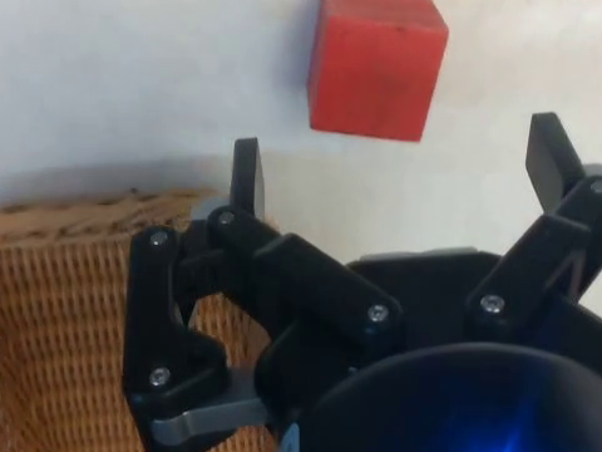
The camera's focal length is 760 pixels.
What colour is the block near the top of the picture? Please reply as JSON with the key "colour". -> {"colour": "red"}
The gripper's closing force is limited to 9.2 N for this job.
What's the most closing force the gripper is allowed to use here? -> 9.2 N
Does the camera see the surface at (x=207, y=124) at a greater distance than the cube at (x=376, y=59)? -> yes
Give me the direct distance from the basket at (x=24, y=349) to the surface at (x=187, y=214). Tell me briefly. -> Roughly 6.8 inches in a straight line.
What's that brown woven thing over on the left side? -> It looks like a wicker basket.
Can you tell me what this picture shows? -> A black robot gripper is held over a pale surface, with a red cube ahead of it and a brown woven basket to the left.
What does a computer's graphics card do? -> It does the calculations needed to draw images and send them to the display.
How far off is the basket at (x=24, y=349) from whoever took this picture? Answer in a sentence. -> It's 17.3 inches away.
